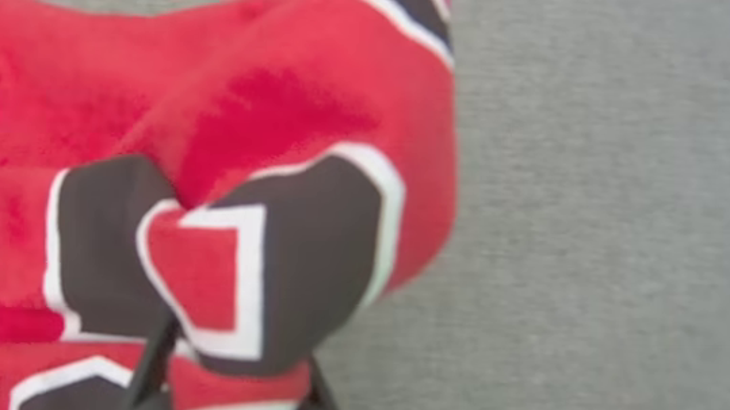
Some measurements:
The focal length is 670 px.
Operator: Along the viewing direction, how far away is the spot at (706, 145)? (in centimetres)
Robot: ~24.0 centimetres.
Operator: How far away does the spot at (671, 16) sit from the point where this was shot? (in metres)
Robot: ~0.252 metres.
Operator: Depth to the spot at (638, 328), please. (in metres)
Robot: ~0.216 metres.
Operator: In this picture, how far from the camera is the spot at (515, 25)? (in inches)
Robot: ~9.3 inches.
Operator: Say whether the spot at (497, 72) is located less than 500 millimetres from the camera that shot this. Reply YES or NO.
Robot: YES.
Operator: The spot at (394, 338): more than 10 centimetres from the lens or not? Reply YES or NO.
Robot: YES.
